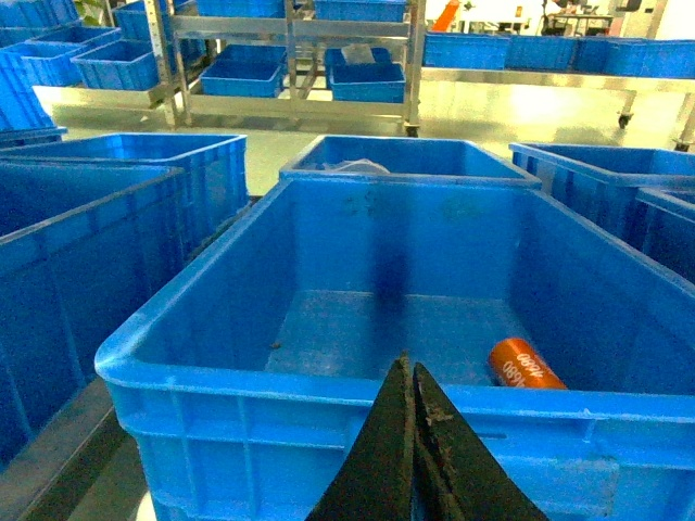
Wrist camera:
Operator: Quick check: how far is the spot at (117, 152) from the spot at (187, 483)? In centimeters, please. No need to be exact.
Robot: It comes to 100 cm.
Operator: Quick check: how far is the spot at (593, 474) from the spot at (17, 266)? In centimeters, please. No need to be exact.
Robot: It comes to 38 cm.
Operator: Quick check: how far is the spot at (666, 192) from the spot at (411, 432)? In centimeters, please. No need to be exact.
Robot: It comes to 64 cm.
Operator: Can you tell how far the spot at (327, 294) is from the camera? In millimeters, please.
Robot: 585 mm from the camera.
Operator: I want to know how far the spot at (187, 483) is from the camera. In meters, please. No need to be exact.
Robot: The camera is 0.19 m from the spot at (187, 483).
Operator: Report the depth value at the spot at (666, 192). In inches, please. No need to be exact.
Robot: Around 22 in.
